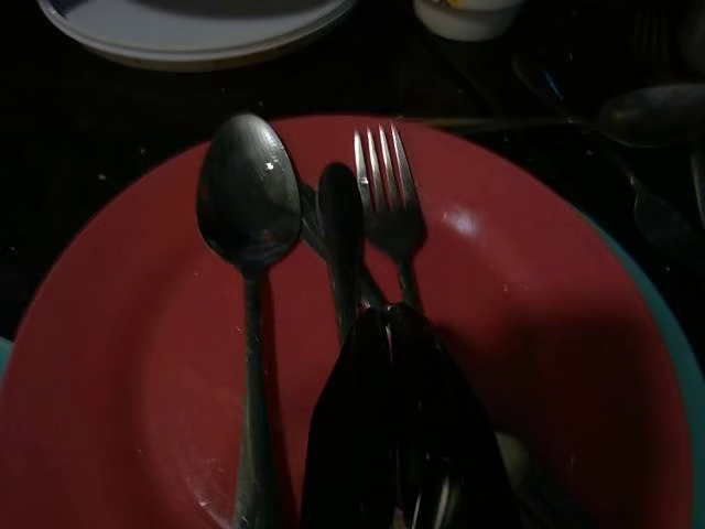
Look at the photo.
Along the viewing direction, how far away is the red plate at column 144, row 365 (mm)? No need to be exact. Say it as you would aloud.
one hundred fifty millimetres
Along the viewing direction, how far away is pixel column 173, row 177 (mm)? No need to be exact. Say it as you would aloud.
one hundred seventy-two millimetres
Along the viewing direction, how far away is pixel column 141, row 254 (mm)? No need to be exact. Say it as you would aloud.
one hundred sixty-two millimetres
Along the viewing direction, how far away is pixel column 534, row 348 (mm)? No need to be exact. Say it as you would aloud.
one hundred fifty-seven millimetres
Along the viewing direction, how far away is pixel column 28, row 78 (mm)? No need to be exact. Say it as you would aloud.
two hundred sixty-three millimetres
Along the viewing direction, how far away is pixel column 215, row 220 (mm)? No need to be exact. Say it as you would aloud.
one hundred sixty-eight millimetres
